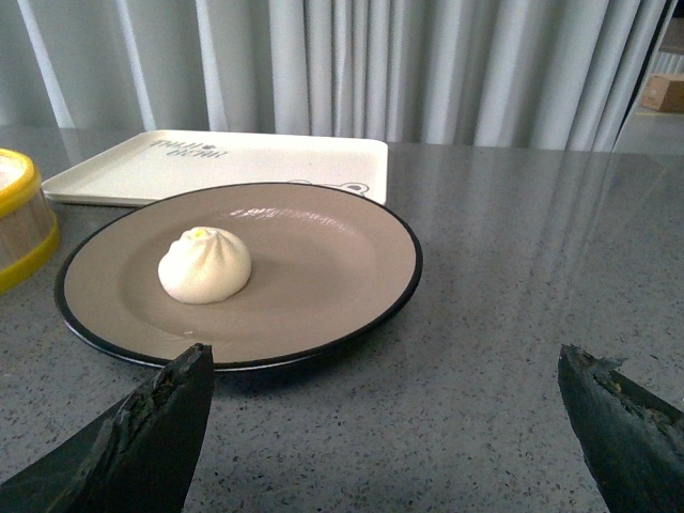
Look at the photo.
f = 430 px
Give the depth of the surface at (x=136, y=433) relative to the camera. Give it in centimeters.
The depth is 6.9 cm.
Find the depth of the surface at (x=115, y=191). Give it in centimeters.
49.2 cm.
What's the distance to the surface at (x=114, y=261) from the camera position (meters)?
It's about 0.273 m away.
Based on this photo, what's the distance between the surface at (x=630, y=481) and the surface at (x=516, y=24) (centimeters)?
Approximately 66.8 cm.
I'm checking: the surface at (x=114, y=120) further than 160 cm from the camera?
no
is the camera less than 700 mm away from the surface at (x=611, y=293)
yes
